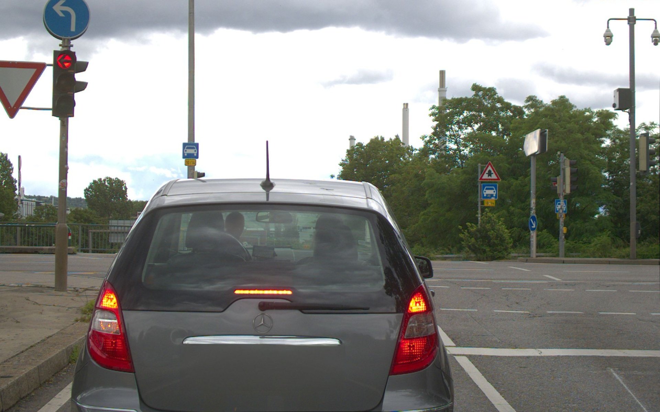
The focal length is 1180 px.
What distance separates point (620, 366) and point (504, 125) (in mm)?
62475

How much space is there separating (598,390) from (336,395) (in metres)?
4.77

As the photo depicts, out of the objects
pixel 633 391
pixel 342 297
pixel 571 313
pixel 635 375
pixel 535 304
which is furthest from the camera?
pixel 535 304

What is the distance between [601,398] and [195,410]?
4.69m

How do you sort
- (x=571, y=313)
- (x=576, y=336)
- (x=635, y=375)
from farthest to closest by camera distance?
(x=571, y=313) → (x=576, y=336) → (x=635, y=375)

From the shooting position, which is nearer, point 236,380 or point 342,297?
point 236,380

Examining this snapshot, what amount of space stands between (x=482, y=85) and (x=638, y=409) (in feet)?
223

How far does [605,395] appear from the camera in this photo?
356 inches

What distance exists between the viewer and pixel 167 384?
5.07 metres

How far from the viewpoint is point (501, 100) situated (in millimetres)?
74325

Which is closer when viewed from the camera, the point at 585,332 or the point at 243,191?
the point at 243,191

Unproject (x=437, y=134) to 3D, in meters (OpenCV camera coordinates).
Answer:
(7.06, -4.34, 75.72)

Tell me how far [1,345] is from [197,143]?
1332 inches

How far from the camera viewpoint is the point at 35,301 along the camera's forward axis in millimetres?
13927

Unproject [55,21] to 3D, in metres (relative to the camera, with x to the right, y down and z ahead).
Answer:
(-3.54, -2.33, 15.29)

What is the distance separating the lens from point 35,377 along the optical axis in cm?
834

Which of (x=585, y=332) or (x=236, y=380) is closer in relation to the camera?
(x=236, y=380)

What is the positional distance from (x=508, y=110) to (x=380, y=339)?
70035 millimetres

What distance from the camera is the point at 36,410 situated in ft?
26.4

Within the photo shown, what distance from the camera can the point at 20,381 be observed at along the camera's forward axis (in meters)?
8.18

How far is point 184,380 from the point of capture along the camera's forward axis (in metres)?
5.06

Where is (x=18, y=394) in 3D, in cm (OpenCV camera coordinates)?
(-206, 128, 783)

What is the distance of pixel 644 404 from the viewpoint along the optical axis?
865 cm
